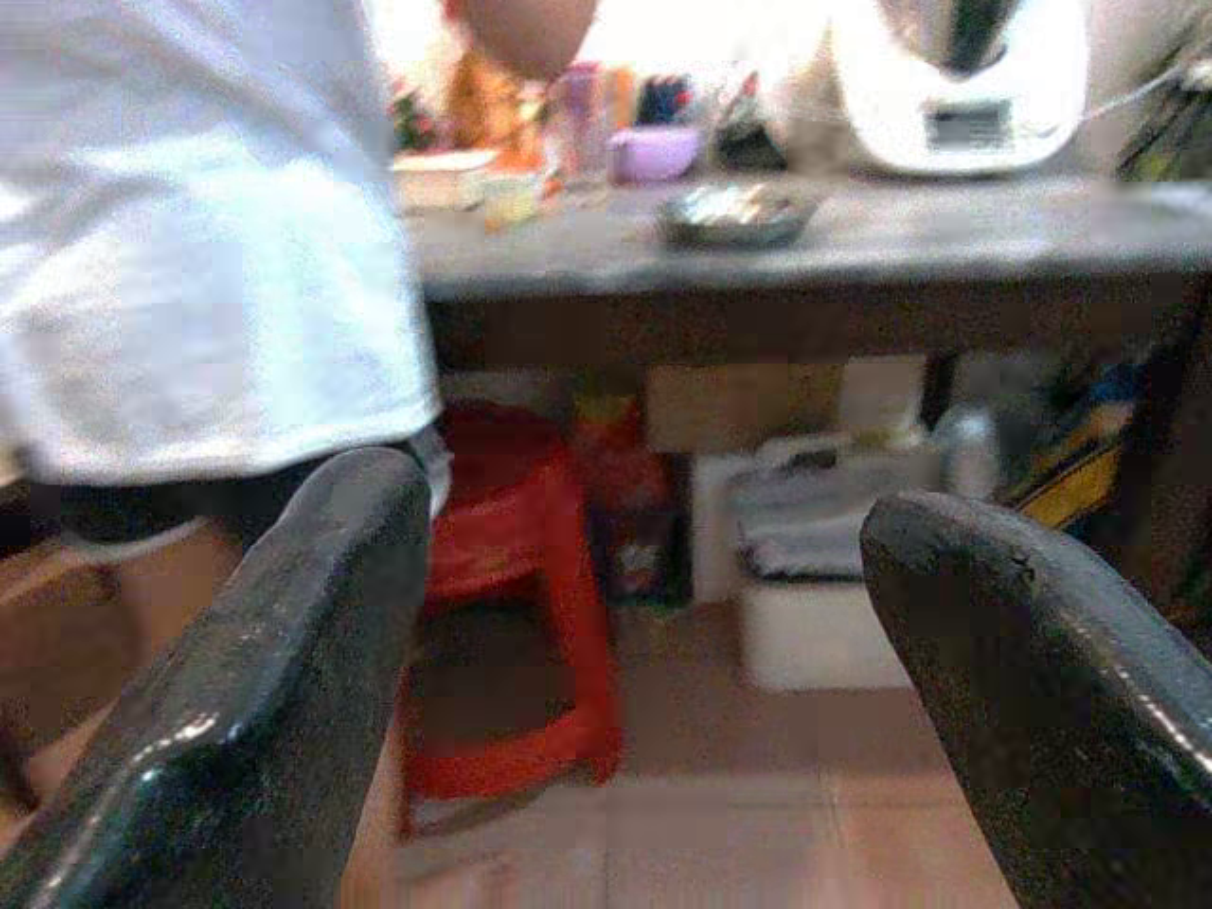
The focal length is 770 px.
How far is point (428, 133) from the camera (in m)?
1.140
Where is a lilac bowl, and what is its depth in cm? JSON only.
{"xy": [646, 152], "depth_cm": 107.6}
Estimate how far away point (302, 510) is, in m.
0.082
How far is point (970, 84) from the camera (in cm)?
99.5
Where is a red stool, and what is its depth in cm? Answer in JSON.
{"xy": [512, 525], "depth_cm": 88.3}
